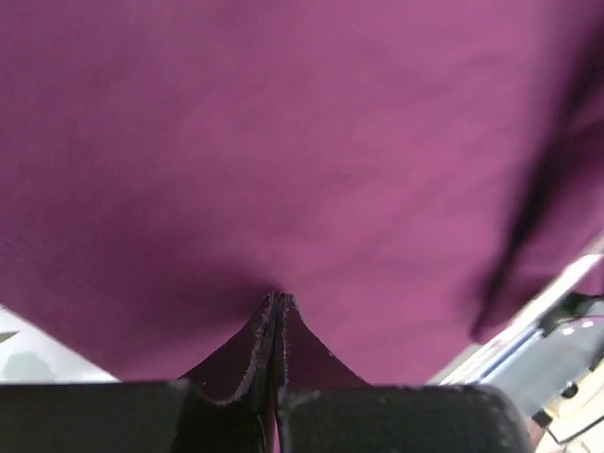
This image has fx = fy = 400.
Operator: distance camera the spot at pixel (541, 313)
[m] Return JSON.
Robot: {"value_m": 0.394}
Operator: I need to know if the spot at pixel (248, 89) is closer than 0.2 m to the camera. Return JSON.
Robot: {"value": true}
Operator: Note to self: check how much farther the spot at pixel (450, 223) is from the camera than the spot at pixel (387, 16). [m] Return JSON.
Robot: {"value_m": 0.081}
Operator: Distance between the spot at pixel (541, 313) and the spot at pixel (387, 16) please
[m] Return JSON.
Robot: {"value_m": 0.382}
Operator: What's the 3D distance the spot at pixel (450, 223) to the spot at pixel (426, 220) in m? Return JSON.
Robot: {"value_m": 0.021}
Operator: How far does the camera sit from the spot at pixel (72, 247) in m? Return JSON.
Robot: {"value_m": 0.102}
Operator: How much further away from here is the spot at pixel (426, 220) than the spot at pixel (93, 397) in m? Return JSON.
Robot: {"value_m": 0.153}
